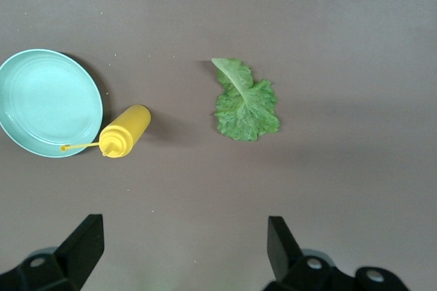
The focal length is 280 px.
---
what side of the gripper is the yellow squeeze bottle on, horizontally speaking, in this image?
left
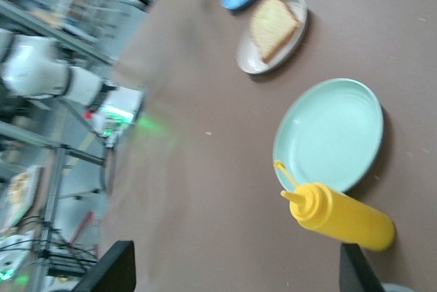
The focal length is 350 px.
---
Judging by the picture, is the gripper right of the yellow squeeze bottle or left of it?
left
